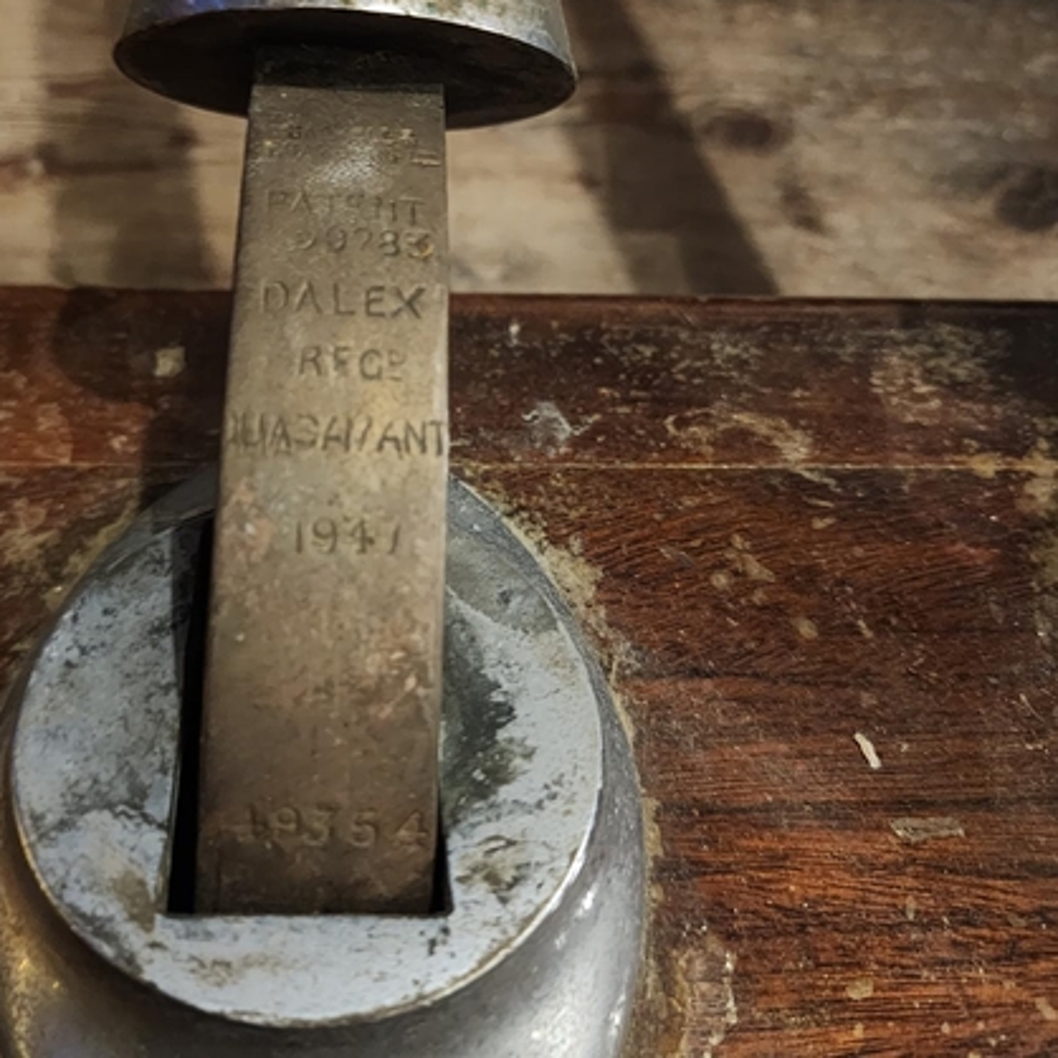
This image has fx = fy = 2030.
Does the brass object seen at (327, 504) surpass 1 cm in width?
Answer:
yes
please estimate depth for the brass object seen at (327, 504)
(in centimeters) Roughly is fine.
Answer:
23
